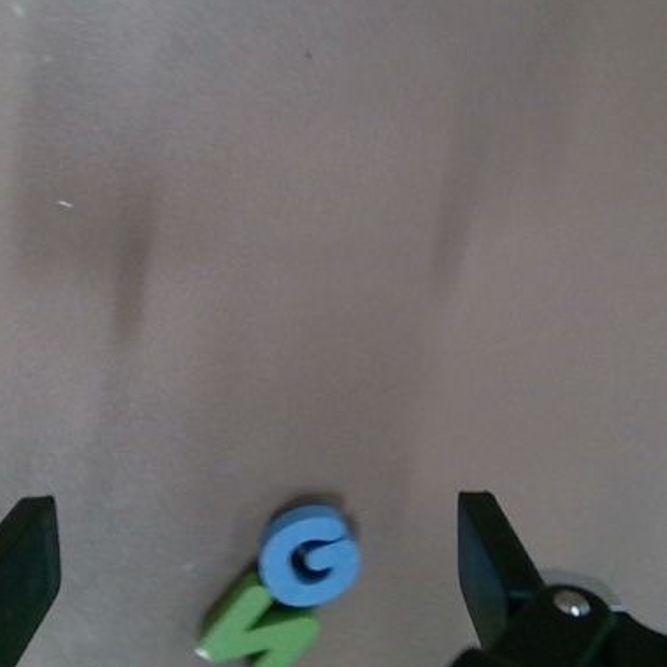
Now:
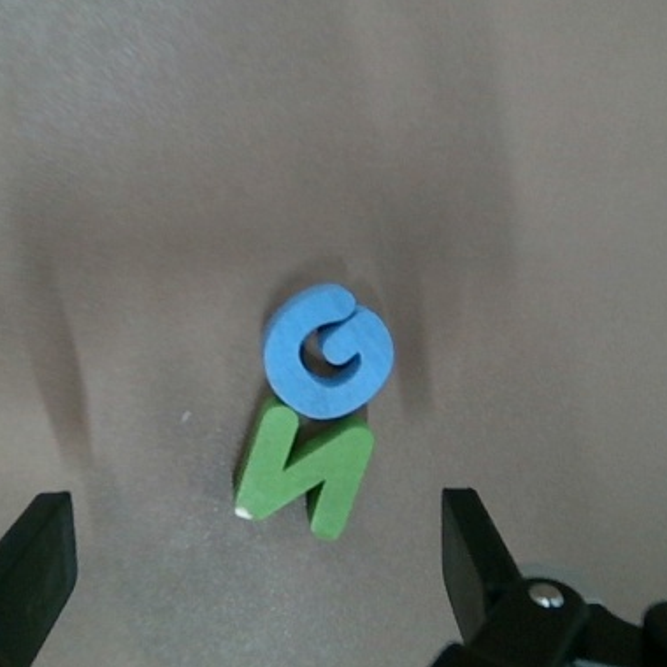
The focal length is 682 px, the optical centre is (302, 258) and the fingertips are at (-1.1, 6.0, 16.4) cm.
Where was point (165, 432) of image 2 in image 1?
[165, 570]
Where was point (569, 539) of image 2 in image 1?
out of view
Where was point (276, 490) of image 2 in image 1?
[233, 644]
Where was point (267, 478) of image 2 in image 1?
[230, 634]
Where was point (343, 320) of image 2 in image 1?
[330, 541]
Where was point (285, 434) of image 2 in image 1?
[255, 607]
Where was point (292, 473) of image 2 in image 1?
[250, 635]
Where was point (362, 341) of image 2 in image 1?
[338, 559]
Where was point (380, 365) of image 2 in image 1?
[344, 580]
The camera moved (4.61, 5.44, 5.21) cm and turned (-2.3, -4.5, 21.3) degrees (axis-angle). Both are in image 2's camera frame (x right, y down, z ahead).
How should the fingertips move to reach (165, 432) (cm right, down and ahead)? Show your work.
Match in image 1: (165, 570)
Lens distortion: small
Corrected for the turn = (165, 570) rotated by (2.3, 4.5, -21.3) degrees = (335, 554)
Shift in x = 335 - 165 = 170 px
Pixels from centre = 335 - 302 = 33 px
Depth = (focal length * move right - pixels from centre * move ahead) / shift = (682 * 4.61 - 33 * 5.21) / 170 = (3144.02 - 171.93) / 170 = 2972.09 / 170 = 17.5 cm
Right of the camera = (x - centre x) * depth / focal length = (165 - 302) * 17.5 / 682 = -3.5 cm
Down from the camera = (y - centre y) * depth / focal length = (432 - 258) * 17.5 / 682 = 4.5 cm
Offset = (right, down, depth) - fingertips = (-3.5, 4.5, 17.5) - (-1.1, 6.0, 16.4) = (-2.4, -1.5, 1.1) cm
Would closing now pinch that exact spot? maybe
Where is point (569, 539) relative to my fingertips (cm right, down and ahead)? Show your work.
Match in image 1: out of view, so can't triangulate
Estimated depth ~ 19.3 cm
Right of the camera = (x - centre x) * depth / focal length = (569 - 302) * 19.3 / 682 = 7.6 cm
Down from the camera = (y - centre y) * depth / focal length = (539 - 258) * 19.3 / 682 = 8.0 cm
Offset = (right, down, depth) - fingertips = (7.6, 8.0, 19.3) - (-1.1, 6.0, 16.4) = (8.7, 2.0, 2.9) cm
Would closing now pinch that exact spot? no
